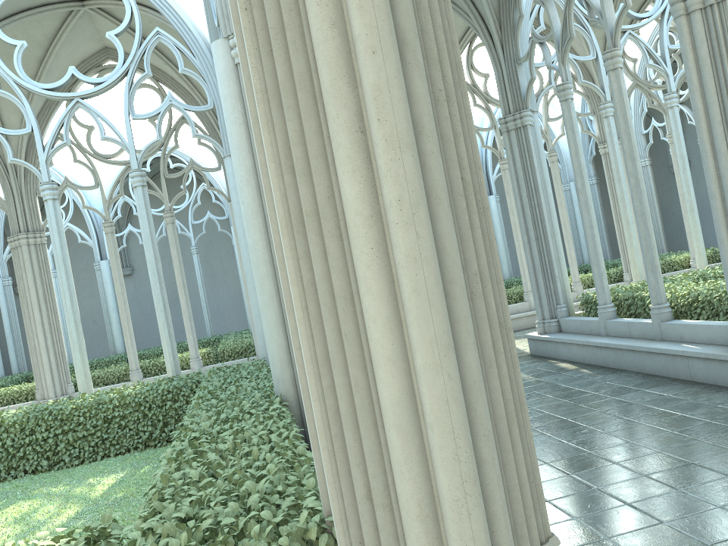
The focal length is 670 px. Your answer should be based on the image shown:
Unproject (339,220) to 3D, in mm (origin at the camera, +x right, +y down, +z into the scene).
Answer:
(-76, -160, 2056)

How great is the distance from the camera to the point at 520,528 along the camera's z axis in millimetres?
2113

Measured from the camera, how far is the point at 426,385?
190 cm

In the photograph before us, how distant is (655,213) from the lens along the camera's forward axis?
21.8 metres

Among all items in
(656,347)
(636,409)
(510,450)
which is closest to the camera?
(510,450)

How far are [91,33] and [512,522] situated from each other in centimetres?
1423

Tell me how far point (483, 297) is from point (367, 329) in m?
0.41

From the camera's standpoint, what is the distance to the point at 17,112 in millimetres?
13704

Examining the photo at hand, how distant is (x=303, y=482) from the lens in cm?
308

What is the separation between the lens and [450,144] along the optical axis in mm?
2133

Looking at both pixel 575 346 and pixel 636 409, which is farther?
pixel 575 346

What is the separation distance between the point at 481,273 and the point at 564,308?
9.34 m

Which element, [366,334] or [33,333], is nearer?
[366,334]

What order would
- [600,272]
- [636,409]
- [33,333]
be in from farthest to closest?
[33,333] → [600,272] → [636,409]

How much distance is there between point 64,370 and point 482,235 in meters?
13.9

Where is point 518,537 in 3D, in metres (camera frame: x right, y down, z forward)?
(0.49, 0.83, 2.11)

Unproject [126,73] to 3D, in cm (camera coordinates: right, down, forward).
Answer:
(-361, -303, 1024)

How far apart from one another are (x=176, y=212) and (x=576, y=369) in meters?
16.8

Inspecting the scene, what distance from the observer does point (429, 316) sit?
6.22ft

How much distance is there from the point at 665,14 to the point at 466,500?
487 inches

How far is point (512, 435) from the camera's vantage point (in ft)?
7.07

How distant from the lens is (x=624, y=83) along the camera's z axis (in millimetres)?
8505

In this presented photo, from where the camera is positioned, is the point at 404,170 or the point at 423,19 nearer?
the point at 404,170
